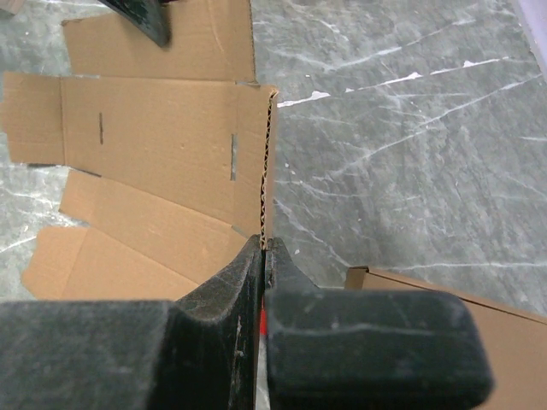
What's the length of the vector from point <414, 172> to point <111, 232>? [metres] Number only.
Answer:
0.320
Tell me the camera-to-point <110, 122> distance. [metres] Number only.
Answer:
0.310
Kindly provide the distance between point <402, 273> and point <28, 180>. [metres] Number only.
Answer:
0.399
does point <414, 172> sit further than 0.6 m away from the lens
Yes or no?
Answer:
No
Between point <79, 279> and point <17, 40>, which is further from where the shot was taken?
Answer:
point <17, 40>
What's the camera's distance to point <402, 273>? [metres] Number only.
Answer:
0.353
